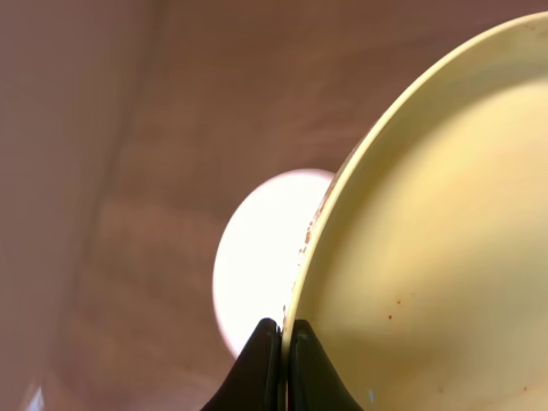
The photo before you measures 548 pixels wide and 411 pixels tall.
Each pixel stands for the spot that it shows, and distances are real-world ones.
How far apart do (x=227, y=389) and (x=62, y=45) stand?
0.667 m

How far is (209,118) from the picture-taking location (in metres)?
0.518

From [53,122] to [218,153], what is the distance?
0.951ft

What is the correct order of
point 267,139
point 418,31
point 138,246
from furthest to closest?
point 138,246 > point 267,139 > point 418,31

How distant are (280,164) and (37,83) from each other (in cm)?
41.2

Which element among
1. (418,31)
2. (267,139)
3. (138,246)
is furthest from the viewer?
(138,246)

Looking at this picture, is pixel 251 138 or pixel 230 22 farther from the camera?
pixel 230 22

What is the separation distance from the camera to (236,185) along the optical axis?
0.444 m

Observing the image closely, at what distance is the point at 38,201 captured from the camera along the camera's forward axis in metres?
0.569

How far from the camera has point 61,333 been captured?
605mm

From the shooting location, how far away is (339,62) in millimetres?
399

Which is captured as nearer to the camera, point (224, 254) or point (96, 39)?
point (224, 254)

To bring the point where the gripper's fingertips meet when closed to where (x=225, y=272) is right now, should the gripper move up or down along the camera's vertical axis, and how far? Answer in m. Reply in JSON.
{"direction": "down", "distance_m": 0.036}

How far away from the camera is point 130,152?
63.1cm

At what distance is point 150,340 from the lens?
465 mm

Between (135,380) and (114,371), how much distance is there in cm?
5.0

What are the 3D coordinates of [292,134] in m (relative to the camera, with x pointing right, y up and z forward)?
(0.021, 0.079, 0.412)

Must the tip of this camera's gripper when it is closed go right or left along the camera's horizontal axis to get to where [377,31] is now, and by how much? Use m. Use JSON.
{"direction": "right", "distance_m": 0.105}

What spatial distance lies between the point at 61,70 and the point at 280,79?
14.34 inches

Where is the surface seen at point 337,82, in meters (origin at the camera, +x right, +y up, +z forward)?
(0.068, 0.131, 0.393)

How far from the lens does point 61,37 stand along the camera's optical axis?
57.4cm

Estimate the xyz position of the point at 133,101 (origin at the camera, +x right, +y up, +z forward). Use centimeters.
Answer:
(-24.9, 18.5, 66.0)

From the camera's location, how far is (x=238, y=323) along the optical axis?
370 mm

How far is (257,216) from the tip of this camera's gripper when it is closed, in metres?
0.288

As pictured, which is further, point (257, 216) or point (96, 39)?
point (96, 39)

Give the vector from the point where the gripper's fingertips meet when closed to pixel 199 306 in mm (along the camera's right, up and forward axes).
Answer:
(-87, -82, 332)

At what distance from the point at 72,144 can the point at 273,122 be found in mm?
358
